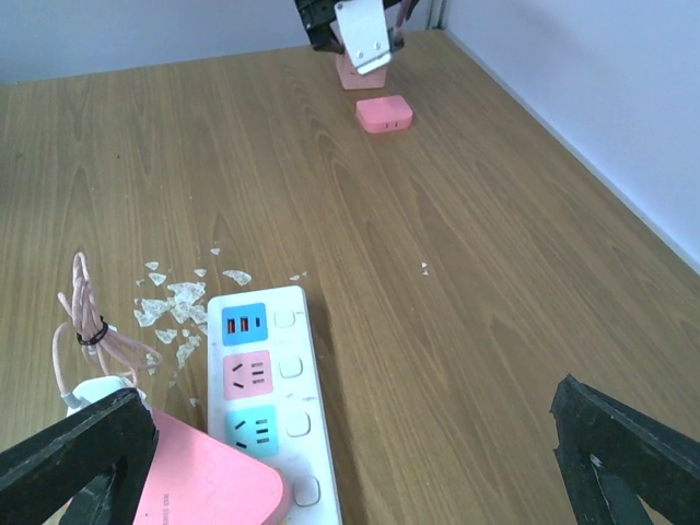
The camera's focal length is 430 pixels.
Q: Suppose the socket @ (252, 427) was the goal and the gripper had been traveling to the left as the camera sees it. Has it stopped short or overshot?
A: stopped short
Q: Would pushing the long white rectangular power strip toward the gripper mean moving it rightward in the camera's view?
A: yes
